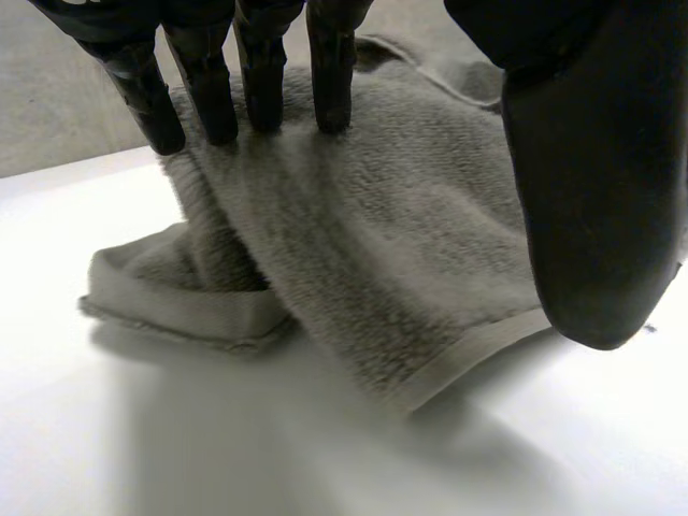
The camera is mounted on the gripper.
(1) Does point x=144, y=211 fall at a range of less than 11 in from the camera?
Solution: nope
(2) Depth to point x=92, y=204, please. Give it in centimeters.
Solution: 46.3 cm
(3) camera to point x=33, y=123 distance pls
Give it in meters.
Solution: 0.565 m
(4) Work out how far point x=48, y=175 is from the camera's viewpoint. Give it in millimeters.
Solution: 552 mm
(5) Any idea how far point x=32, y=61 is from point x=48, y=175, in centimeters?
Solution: 14.7 cm
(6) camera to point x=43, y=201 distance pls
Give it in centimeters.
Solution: 47.1 cm
